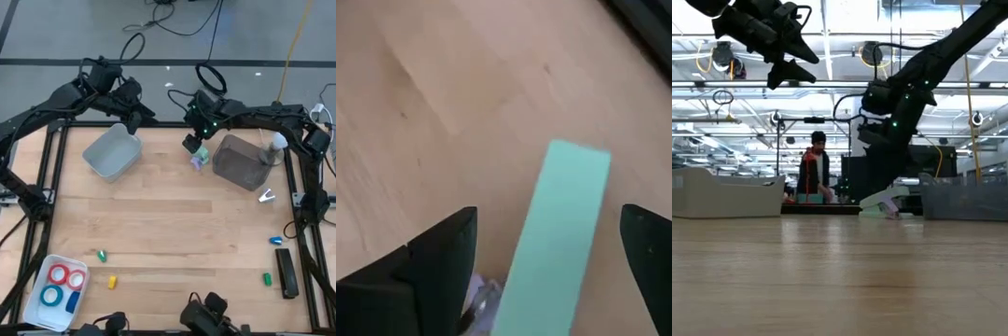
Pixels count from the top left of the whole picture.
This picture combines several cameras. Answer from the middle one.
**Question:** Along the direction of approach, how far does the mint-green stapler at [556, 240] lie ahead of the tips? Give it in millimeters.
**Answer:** 11 mm

